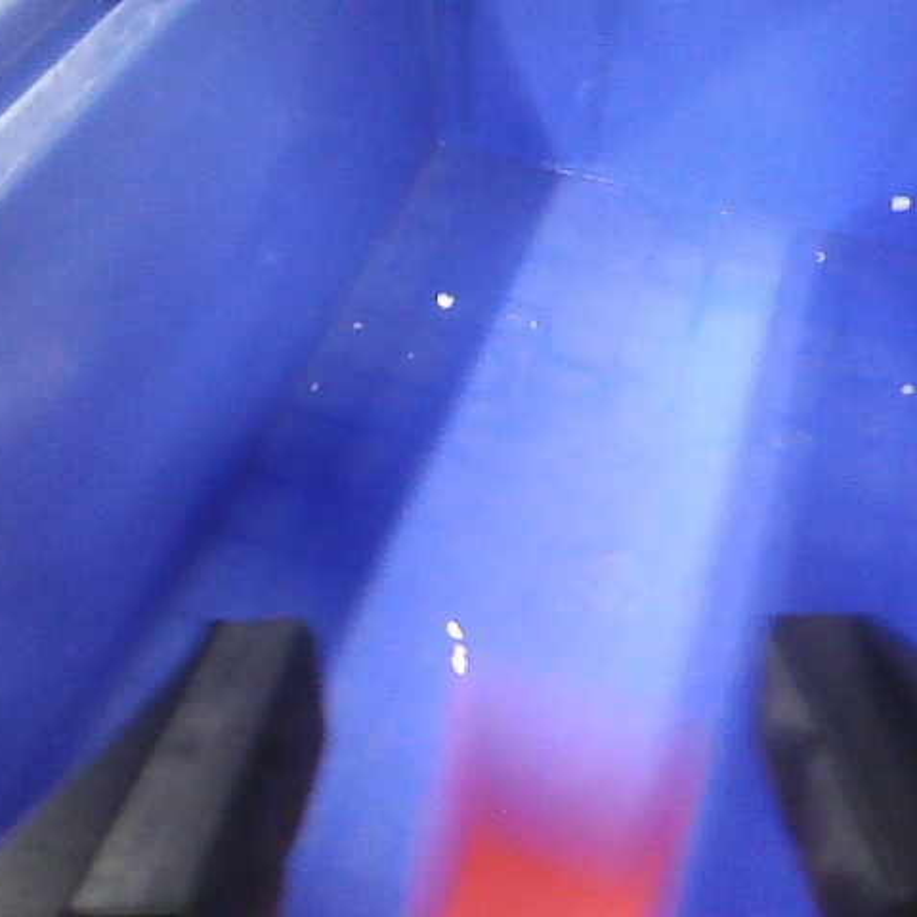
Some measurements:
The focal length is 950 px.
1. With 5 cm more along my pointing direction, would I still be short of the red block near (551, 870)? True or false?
true
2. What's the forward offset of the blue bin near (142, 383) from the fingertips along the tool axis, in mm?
181 mm
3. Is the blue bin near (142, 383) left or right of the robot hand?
left
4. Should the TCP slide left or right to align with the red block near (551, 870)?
right
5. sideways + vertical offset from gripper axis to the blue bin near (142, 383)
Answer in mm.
115 mm left, 24 mm down
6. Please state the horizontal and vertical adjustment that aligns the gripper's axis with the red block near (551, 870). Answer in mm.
11 mm right, 157 mm down
